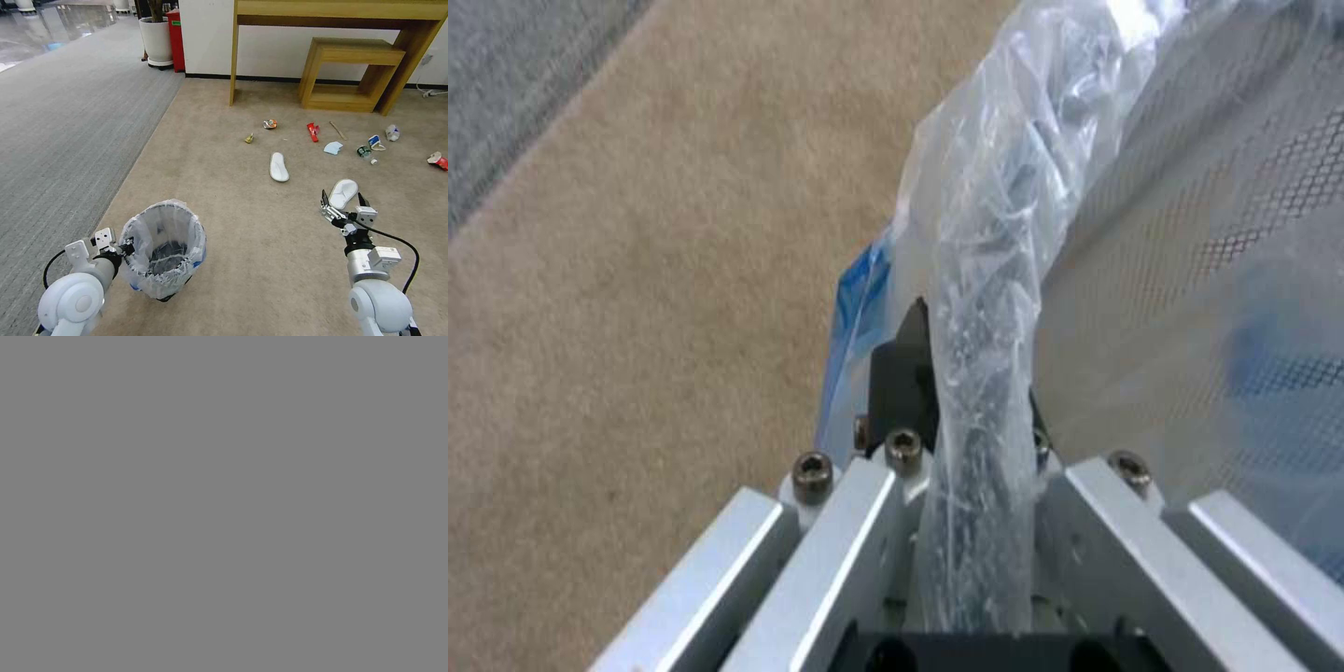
**Give me the depth of the point at x=1307, y=102.**
16.3 cm

**Tell me whether the point at x=782, y=426 is closer to the camera than the point at x=1226, y=403.**
Nope

**What's the depth of the point at x=1292, y=137 in this frame?**
17.0 cm

